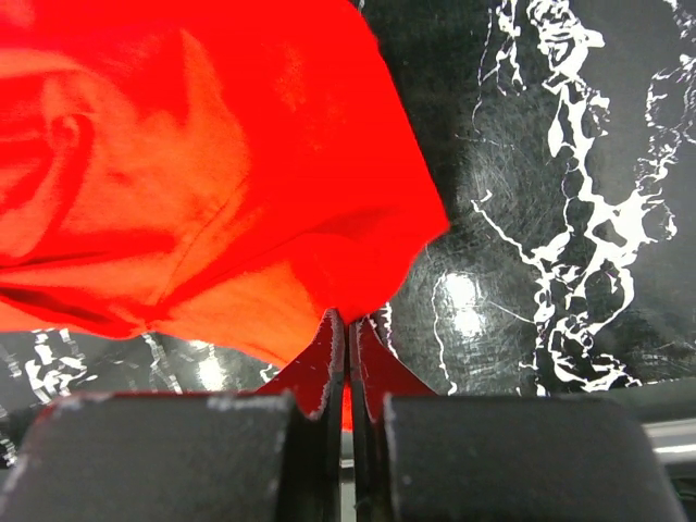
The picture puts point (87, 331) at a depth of 9.9 in.
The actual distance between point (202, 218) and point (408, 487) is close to 8.7 in.
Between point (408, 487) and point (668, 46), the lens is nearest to point (408, 487).
